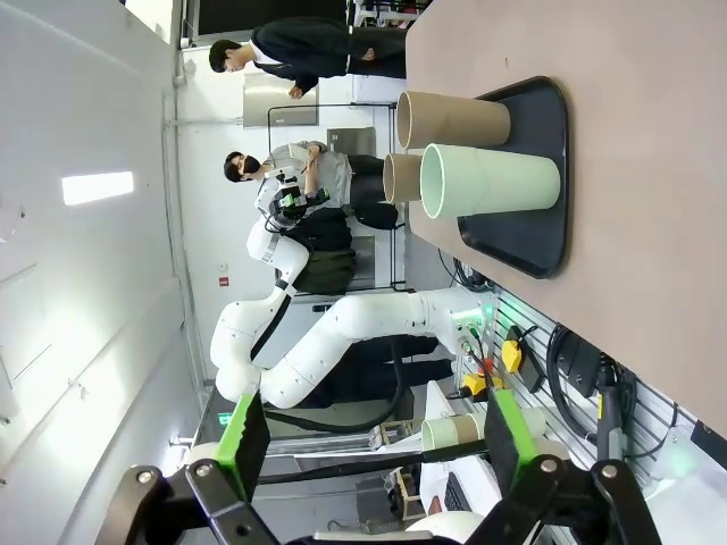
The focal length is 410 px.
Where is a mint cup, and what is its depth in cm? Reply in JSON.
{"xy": [489, 179], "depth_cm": 43.4}
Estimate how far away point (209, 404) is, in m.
4.719
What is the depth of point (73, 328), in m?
2.314
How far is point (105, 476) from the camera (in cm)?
239.7
